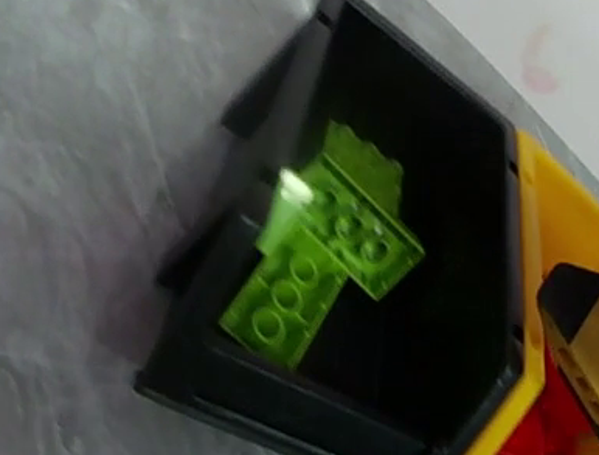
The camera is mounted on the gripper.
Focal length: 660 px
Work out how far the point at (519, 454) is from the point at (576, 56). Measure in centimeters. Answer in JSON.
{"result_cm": 34.6}
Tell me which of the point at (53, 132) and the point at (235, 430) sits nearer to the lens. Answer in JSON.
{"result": "point at (235, 430)"}
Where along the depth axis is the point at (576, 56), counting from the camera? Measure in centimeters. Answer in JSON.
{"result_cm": 48.8}
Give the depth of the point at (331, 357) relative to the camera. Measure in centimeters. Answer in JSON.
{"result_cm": 27.5}
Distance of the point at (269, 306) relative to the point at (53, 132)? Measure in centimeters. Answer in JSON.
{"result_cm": 11.1}
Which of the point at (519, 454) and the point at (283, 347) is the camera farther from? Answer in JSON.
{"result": "point at (519, 454)"}
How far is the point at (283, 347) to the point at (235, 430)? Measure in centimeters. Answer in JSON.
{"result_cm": 4.8}
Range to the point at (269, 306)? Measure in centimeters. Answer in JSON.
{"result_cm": 24.5}
